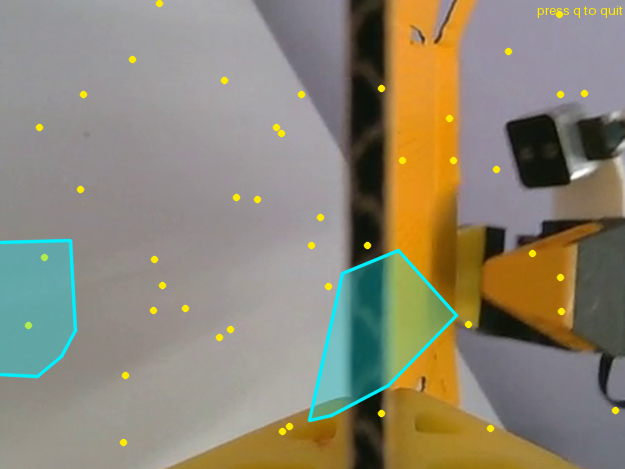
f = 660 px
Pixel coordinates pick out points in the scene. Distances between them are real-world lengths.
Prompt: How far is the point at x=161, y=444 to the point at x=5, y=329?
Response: ~114 mm

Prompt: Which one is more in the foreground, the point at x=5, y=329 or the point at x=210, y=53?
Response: the point at x=5, y=329

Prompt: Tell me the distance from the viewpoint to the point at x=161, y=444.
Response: ~416 mm

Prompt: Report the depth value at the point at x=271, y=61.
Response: ~782 mm

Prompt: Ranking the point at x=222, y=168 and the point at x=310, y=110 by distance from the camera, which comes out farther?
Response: the point at x=310, y=110

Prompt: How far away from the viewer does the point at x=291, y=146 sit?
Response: ~715 mm

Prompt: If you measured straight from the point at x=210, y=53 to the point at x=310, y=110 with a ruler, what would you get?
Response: ~151 mm

